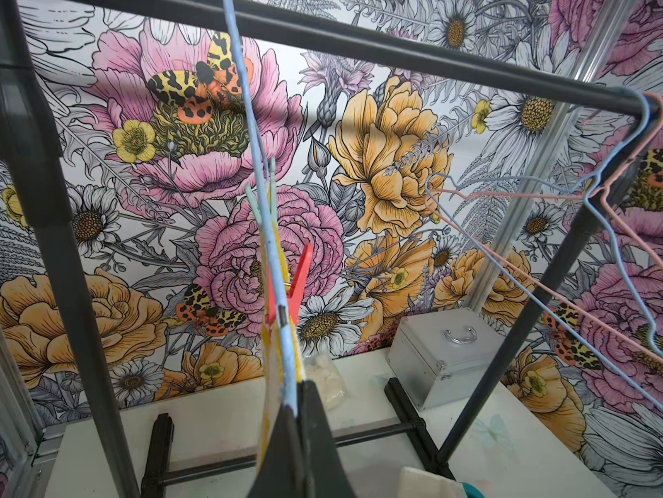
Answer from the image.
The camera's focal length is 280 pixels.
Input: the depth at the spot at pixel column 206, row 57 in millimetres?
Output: 390 millimeters.
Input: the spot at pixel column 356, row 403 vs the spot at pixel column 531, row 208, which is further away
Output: The spot at pixel column 531, row 208.
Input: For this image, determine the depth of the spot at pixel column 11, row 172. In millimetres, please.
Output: 156 millimeters.
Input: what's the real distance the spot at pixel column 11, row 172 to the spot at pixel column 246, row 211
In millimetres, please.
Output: 370 millimeters.
